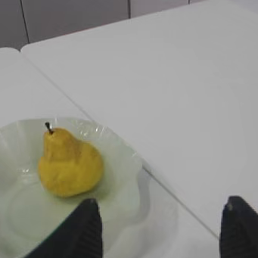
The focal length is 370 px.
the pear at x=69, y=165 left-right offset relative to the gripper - left by 9.7 cm
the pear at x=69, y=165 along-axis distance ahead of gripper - 26.9 cm
